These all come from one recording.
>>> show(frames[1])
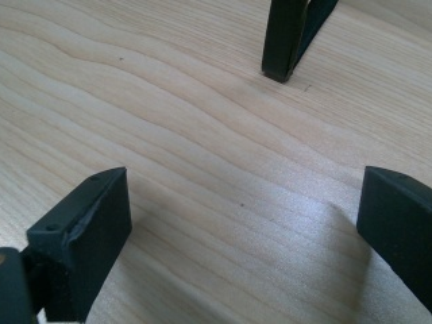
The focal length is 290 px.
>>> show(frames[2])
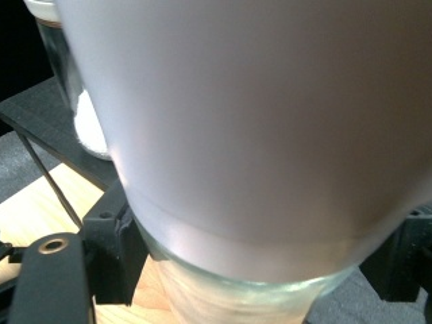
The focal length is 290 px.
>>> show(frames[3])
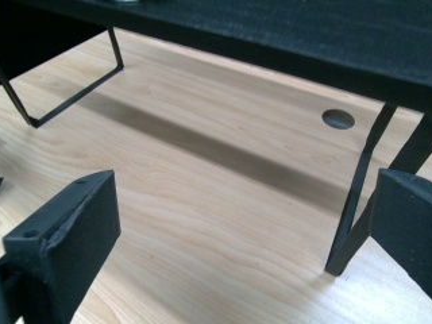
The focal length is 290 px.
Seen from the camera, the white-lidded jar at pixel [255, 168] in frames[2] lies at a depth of 4 centimetres.
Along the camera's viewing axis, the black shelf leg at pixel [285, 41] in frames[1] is 10 centimetres out.
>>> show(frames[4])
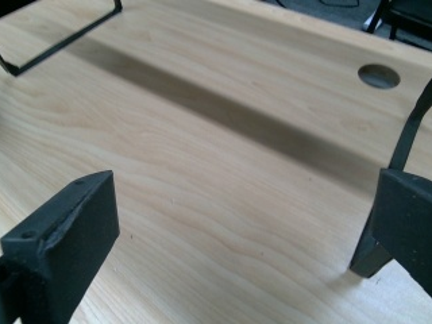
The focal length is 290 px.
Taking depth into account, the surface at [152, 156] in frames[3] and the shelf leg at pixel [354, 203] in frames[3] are 26 centimetres apart.
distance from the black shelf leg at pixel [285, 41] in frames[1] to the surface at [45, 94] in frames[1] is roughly 9 centimetres
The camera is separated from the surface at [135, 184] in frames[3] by 37 centimetres.
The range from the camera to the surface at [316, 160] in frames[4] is 28 centimetres.
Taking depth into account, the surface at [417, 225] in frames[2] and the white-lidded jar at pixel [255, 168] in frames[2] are 5 centimetres apart.
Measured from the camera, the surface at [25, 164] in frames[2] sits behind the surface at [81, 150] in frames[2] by 112 centimetres.
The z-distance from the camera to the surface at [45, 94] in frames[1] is 11 centimetres.
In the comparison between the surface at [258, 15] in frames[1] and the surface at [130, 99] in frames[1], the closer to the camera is the surface at [130, 99] in frames[1].
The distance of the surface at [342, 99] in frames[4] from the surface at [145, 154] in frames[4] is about 23 centimetres.
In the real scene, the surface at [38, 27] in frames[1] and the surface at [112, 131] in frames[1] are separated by 7 centimetres, point to point.
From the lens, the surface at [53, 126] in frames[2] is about 25 centimetres away.
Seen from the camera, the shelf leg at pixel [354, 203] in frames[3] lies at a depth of 34 centimetres.
